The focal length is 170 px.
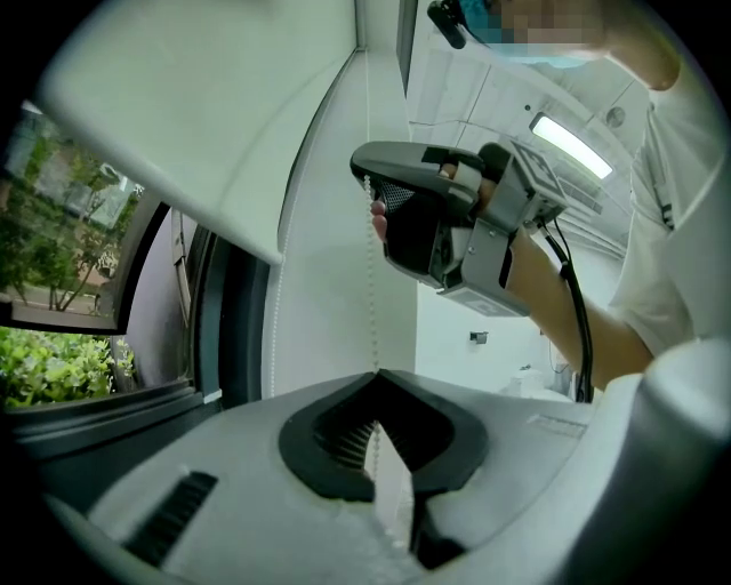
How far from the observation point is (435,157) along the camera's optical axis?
0.096 meters

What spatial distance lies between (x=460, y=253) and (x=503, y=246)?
2.8cm

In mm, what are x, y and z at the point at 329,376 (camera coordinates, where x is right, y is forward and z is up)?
(-54, 221, -118)

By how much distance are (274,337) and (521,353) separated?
7.919 ft

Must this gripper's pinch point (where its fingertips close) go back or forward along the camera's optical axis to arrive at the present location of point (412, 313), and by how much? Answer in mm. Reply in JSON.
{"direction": "forward", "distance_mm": 121}

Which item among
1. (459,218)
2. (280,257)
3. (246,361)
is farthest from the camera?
(280,257)

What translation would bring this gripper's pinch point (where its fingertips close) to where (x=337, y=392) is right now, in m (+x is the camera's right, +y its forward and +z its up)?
(-0.024, -0.027, 0.000)

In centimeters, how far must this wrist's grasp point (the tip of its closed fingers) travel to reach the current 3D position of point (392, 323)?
12.3

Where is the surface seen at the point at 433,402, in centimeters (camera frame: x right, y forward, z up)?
(2.9, 6.7, -5.0)

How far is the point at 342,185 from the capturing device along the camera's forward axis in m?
0.268

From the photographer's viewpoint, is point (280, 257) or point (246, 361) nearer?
point (246, 361)

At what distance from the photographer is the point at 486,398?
6.1 cm

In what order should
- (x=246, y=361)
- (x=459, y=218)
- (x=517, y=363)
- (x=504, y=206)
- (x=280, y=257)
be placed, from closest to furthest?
(x=504, y=206)
(x=459, y=218)
(x=246, y=361)
(x=280, y=257)
(x=517, y=363)

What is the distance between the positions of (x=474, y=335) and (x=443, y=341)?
1.140 feet

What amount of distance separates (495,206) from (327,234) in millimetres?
223

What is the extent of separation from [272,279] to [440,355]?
180.5cm

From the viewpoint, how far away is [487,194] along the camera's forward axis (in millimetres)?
95

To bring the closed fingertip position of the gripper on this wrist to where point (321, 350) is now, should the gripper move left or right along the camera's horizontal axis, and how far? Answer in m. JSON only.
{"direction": "left", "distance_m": 0.073}

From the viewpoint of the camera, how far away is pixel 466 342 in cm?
165.7

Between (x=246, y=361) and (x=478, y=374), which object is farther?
(x=478, y=374)

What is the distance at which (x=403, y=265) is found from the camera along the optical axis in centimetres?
14.6

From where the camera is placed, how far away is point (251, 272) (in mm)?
212

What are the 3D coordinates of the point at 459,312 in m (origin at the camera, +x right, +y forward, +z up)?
(0.980, 1.723, -0.228)

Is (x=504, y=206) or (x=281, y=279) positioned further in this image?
(x=281, y=279)

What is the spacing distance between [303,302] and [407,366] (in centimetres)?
17.0

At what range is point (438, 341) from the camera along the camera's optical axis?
5.524ft

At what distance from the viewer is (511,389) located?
146.5 centimetres
